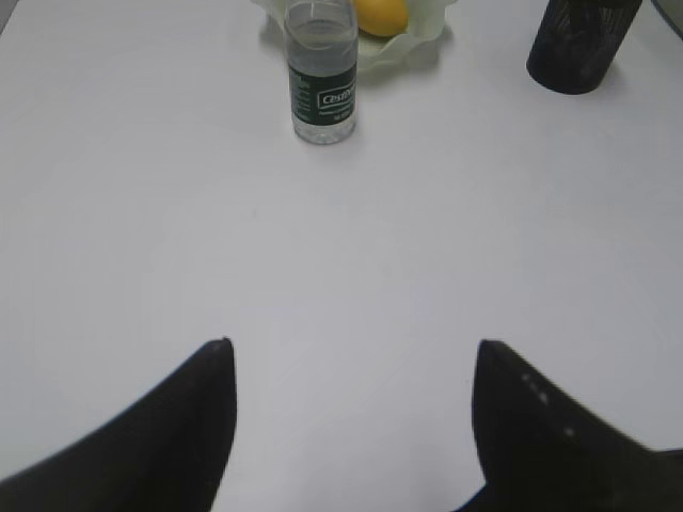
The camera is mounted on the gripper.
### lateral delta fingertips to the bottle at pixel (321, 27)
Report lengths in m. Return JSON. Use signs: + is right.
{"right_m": -0.020}

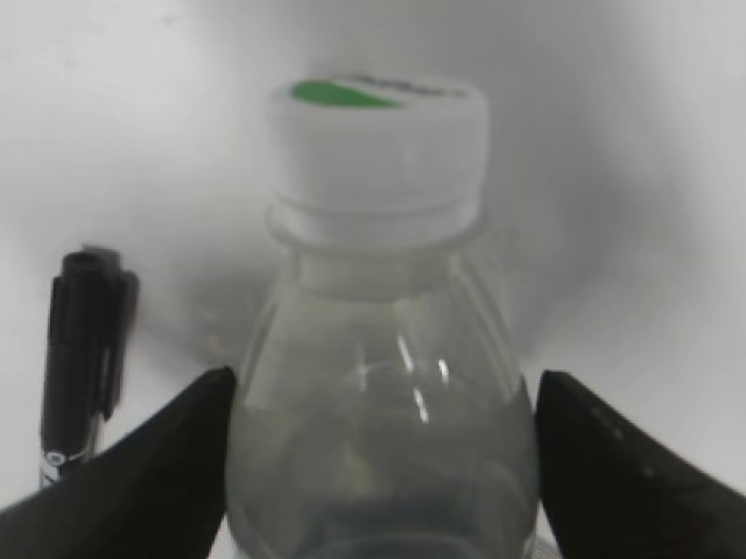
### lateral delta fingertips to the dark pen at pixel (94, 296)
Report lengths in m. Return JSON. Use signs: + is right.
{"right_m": -0.059}

